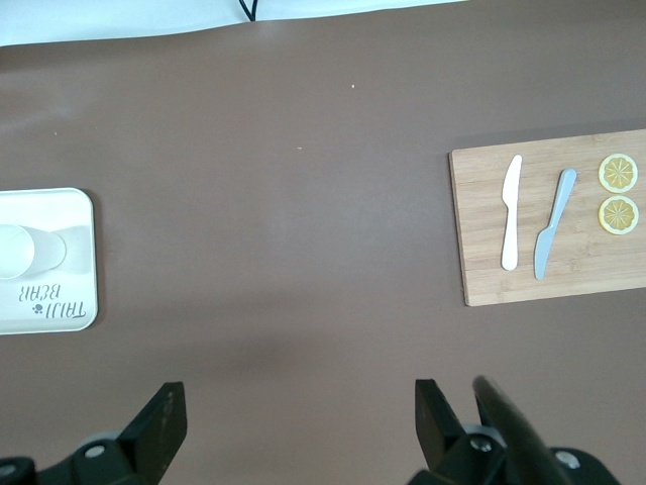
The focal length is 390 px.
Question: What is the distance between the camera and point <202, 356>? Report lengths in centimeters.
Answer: around 60.0cm

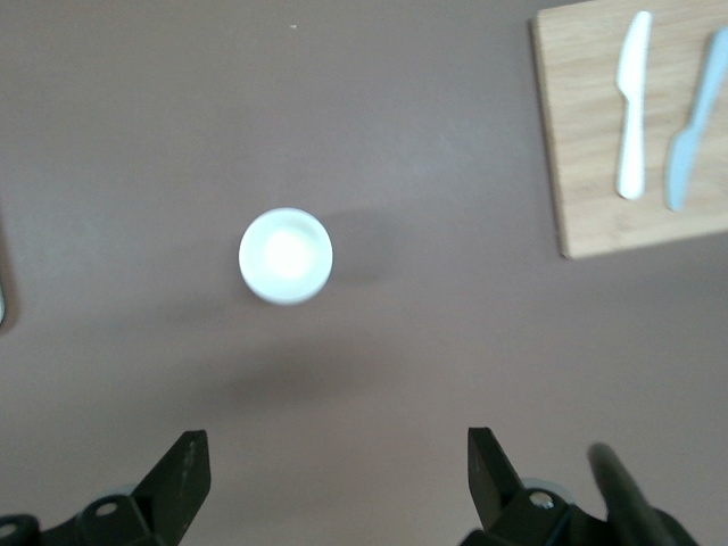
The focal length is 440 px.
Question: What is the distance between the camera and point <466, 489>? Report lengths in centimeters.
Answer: around 47.0cm

